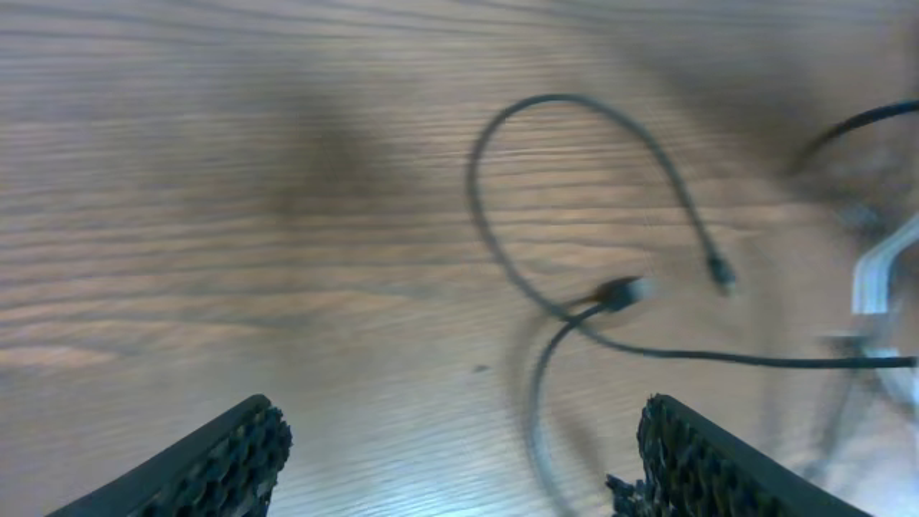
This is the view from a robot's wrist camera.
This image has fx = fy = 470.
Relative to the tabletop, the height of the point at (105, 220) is 0.000m.
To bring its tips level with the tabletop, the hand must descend 0.188m.
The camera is 0.285m above the tabletop.
